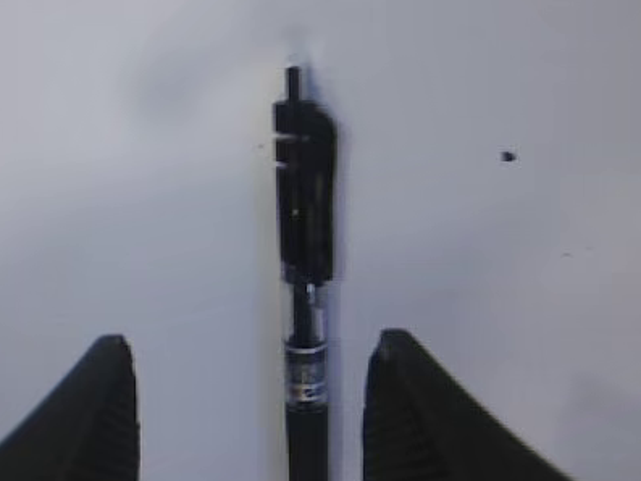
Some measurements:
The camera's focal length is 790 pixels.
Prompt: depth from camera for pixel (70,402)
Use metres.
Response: I'd estimate 0.093 m.

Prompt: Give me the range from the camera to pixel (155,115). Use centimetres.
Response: It's 20.8 cm away.

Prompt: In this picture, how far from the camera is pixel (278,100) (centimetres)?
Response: The camera is 20.4 cm from pixel (278,100).

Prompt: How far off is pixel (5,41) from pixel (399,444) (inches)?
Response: Approximately 6.3 in.

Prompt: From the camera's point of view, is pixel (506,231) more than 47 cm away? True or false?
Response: false

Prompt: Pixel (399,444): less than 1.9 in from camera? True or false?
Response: false

